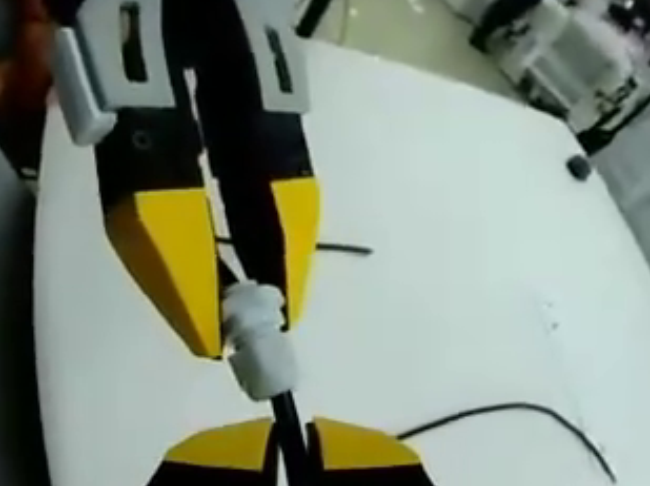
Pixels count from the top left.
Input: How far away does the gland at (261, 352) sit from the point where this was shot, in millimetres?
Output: Looks like 115mm.
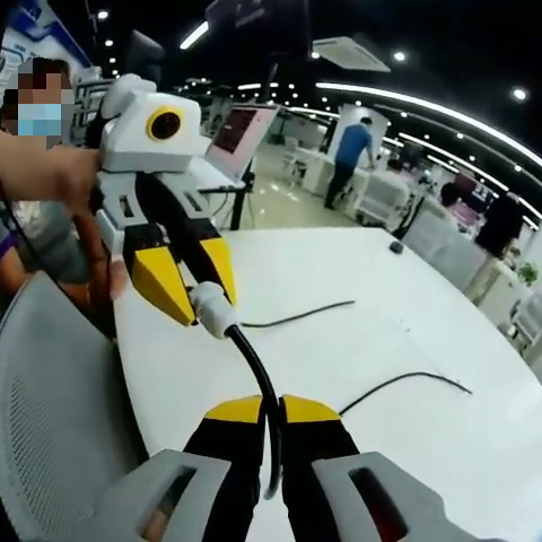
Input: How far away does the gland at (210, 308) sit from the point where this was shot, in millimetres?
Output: Looks like 120mm.
